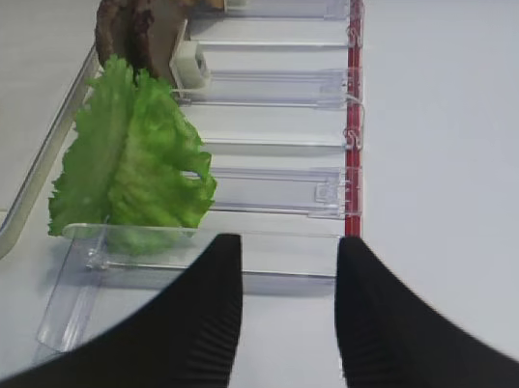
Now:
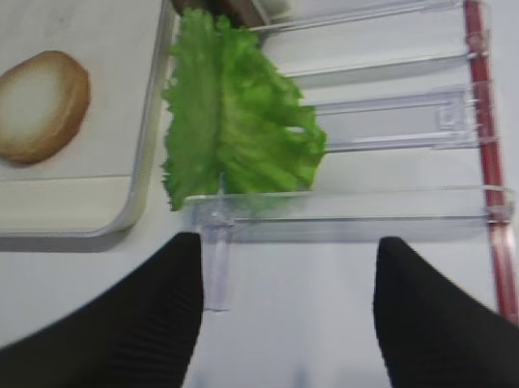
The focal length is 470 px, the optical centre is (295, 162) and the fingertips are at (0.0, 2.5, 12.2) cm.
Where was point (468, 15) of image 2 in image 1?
[349, 115]
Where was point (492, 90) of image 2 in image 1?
[361, 175]
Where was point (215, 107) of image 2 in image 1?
[118, 147]
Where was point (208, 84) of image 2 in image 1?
[116, 123]
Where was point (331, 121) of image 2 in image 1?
[224, 185]
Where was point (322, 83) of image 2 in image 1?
[221, 153]
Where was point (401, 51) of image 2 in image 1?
[293, 136]
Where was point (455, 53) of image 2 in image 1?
[336, 143]
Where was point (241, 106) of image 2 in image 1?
[143, 147]
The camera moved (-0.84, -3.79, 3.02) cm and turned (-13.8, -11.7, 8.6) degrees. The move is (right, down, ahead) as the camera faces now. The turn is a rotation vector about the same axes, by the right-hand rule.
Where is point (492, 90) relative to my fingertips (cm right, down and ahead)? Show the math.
Match in image 1: (361, 175)
Lens distortion: small
Corrected for the turn = (361, 175) rotated by (13.8, 11.7, -8.6) degrees = (459, 39)
Parallax in y = 39 - 90 = -51 px
Pixels from centre = 39 - 162 = -123 px
Depth = (focal length × move down - pixels from centre × move ahead) / parallax = (470 × (-3.79) - (-123) × 3.02) / (-51) = (-1781.3 - (-371.46)) / (-51) = -1409.84 / (-51) = 27.6 cm
Right of the camera ≈ 11.4 cm
Down from the camera ≈ -4.2 cm
Offset = (right, down, depth) - fingertips = (11.4, -4.2, 27.6) - (0.0, 2.5, 12.2) = (11.4, -6.7, 15.4) cm
Between the fingers? no
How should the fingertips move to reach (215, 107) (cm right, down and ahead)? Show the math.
Match in image 1: (118, 147)
Lens distortion: small
Corrected for the turn = (118, 147) rotated by (13.8, 11.7, -8.6) degrees = (209, 54)
Parallax in y = 54 - 107 = -53 px
Pixels from centre = 54 - 162 = -108 px
Depth = (focal length × move down - pixels from centre × move ahead) / parallax = (470 × (-3.79) - (-108) × 3.02) / (-53) = (-1781.3 - (-326.16)) / (-53) = -1455.14 / (-53) = 27.5 cm
Right of the camera = (x - centre x) × depth / focal length = (215 - 295) × 27.5 / 470 = -4.7 cm
Down from the camera = (y - centre y) × depth / focal length = (107 - 162) × 27.5 / 470 = -3.2 cm
Offset = (right, down, depth) - fingertips = (-4.7, -3.2, 27.5) - (0.0, 2.5, 12.2) = (-4.7, -5.7, 15.3) cm
Between the fingers? no
